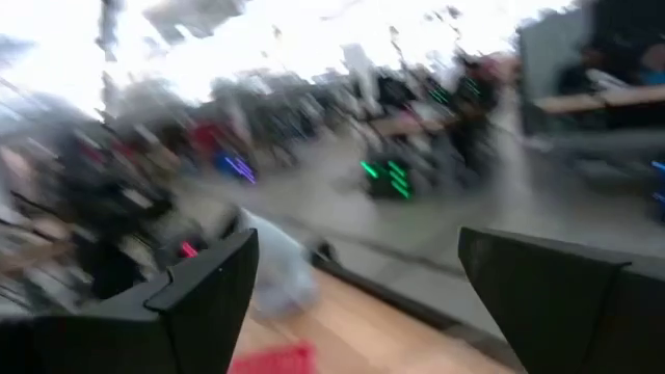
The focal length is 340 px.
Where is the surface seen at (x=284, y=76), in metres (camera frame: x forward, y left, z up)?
(4.589, 0.638, 1.481)

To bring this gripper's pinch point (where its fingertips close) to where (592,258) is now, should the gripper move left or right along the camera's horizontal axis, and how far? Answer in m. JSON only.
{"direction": "right", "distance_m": 0.045}

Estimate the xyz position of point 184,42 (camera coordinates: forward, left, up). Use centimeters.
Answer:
(430.8, 188.2, 183.8)

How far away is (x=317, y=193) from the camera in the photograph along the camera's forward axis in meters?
4.743

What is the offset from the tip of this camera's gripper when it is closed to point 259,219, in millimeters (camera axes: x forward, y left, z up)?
(494, 139, -43)

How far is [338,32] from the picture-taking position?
410.0 cm

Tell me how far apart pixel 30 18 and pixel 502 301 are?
4.896 meters

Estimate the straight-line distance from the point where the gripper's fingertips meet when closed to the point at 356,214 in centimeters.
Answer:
355.9

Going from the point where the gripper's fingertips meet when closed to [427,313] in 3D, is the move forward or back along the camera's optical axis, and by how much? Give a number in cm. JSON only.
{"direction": "forward", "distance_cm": 38.4}

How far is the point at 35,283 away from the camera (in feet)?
5.182

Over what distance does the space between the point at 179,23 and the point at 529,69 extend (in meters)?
4.045

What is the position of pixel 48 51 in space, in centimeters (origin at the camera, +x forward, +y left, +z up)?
(354.8, 299.5, 141.8)

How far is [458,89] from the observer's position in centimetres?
334.9

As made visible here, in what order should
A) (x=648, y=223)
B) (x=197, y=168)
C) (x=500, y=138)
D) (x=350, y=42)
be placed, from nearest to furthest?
(x=648, y=223), (x=500, y=138), (x=350, y=42), (x=197, y=168)

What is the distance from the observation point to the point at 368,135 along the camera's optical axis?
385.1cm

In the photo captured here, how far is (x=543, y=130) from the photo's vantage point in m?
3.062

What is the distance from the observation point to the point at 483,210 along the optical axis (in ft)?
9.985

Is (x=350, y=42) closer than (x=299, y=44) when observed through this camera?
Yes

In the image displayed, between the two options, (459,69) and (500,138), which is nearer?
(459,69)

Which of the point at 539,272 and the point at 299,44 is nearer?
the point at 539,272

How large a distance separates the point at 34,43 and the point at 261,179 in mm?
2960

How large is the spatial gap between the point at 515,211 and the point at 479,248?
3.180 metres

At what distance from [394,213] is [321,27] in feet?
8.127

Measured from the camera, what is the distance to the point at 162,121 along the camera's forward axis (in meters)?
4.430

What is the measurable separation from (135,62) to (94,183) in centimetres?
443.0

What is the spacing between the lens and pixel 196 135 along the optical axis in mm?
4746

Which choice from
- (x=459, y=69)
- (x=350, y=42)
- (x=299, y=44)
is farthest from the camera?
(x=299, y=44)
